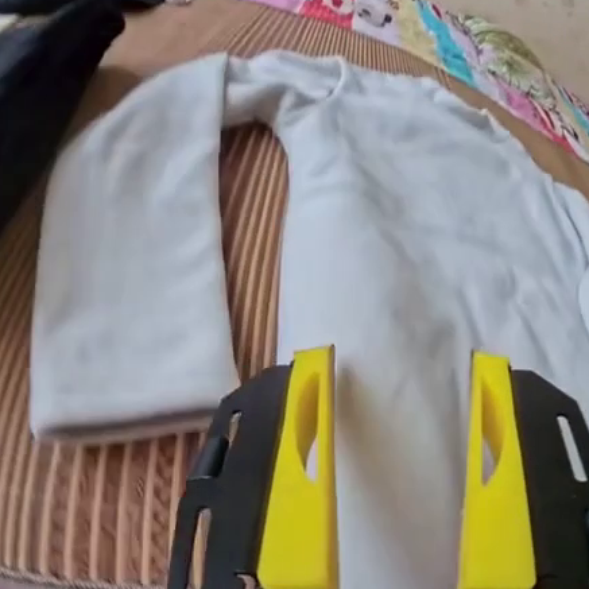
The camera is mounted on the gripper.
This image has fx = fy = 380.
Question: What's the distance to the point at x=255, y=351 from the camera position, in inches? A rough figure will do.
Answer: 12 inches

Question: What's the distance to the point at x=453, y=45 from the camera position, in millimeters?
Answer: 1154 millimeters

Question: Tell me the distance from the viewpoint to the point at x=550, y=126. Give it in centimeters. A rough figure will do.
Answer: 108 centimeters

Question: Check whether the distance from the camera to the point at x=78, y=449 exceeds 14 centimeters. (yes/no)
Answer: yes

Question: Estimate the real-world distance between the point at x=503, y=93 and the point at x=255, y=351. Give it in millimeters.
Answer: 1251 millimeters

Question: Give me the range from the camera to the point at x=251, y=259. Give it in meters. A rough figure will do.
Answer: 0.36 meters

